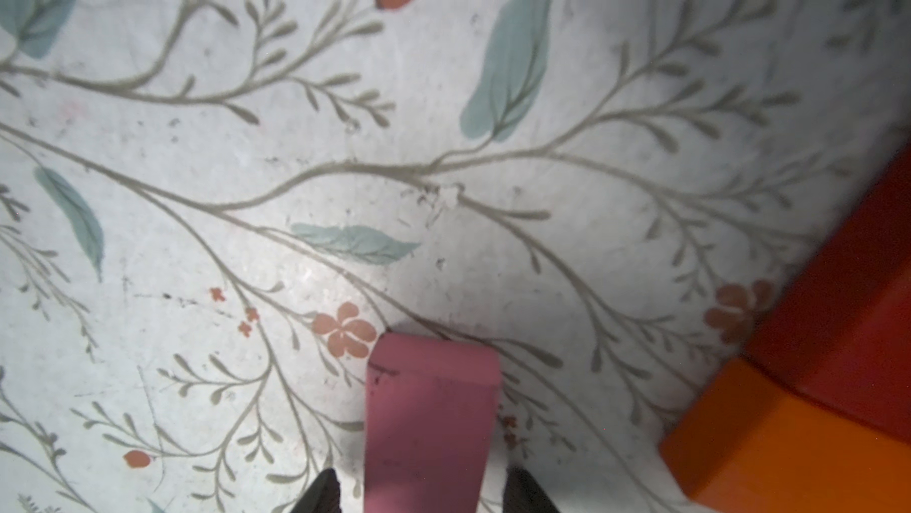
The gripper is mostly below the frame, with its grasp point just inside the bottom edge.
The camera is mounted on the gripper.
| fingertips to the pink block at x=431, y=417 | 35 millimeters |
